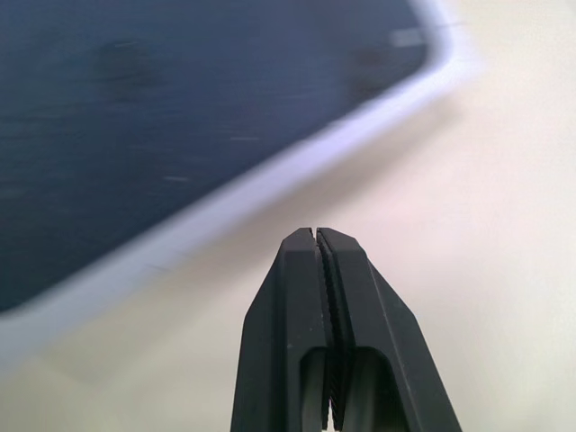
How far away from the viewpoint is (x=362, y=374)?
0.062 meters

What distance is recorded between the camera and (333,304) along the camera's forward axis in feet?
0.226

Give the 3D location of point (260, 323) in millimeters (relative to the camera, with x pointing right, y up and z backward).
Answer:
(-4, -20, -65)

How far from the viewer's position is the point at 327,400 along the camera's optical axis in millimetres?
64

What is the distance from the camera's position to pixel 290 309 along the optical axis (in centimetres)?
6.4

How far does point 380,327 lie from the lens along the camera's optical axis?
0.205ft

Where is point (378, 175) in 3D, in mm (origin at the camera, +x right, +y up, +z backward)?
(37, 16, -138)

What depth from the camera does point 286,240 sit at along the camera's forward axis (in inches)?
3.19

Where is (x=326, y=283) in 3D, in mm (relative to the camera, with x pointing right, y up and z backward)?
(9, -14, -74)

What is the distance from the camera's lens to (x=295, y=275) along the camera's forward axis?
2.78 inches

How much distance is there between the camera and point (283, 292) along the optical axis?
6.8 centimetres

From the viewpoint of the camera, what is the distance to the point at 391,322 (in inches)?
2.56
